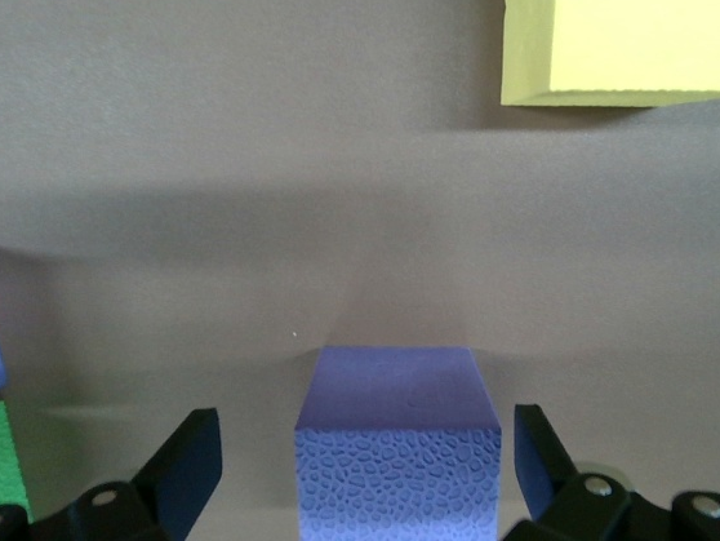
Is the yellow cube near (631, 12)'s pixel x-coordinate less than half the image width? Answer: no
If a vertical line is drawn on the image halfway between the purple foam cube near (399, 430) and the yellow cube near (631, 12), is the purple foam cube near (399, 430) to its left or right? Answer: left
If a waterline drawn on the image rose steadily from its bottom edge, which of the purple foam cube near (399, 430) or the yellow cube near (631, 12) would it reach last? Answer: the yellow cube
